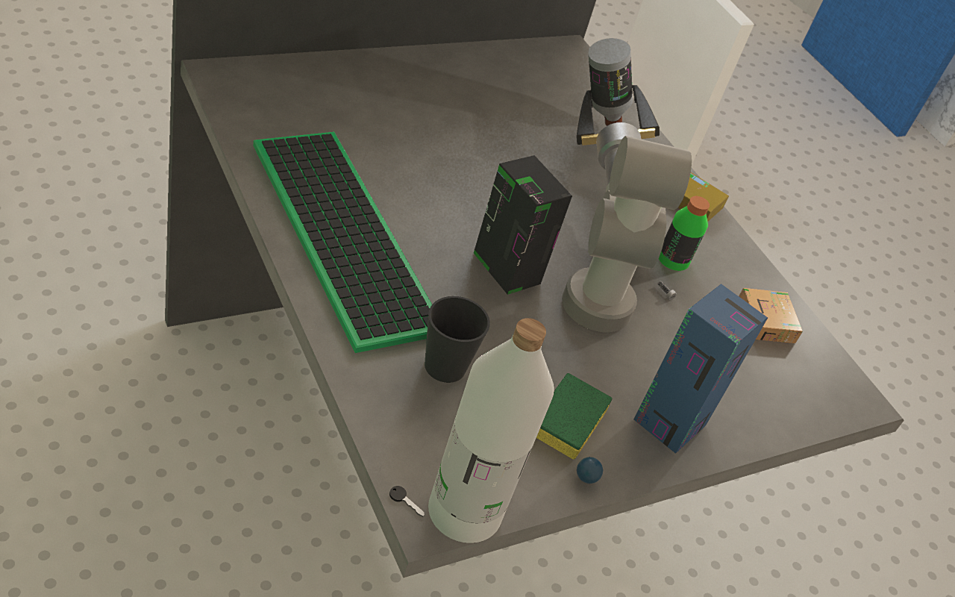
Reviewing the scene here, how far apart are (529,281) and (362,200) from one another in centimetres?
27.3

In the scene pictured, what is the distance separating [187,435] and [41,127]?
0.962m

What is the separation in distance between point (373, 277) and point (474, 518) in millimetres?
416

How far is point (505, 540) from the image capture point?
4.162 ft

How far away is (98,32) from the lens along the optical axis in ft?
9.379

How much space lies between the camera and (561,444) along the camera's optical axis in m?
1.355

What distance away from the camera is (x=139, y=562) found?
183.1 cm

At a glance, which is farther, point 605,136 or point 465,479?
point 605,136

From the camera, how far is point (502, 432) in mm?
1103

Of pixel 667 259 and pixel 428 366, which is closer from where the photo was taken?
pixel 428 366

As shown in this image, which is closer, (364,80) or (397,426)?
(397,426)

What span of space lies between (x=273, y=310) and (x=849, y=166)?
180.7 cm

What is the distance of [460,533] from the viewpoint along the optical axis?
4.039 feet

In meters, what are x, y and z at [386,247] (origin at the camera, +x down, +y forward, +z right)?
(-0.072, 1.538, -0.128)

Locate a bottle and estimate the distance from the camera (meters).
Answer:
(685,234), 1.619 meters

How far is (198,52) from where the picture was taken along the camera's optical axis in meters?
1.777

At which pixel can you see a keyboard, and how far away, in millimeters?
(346, 241), 1529 millimeters

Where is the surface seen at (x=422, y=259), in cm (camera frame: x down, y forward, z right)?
(-5.6, 156.2, -7.8)

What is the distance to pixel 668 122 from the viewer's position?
2.685 metres
